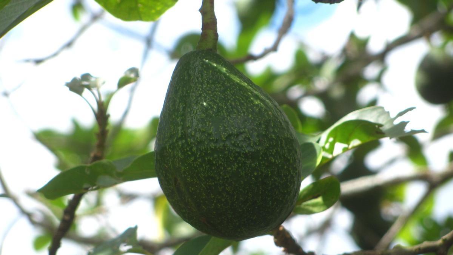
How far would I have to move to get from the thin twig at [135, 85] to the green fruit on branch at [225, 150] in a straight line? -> I get 0.285 m.
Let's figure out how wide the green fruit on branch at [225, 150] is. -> roughly 0.083 m
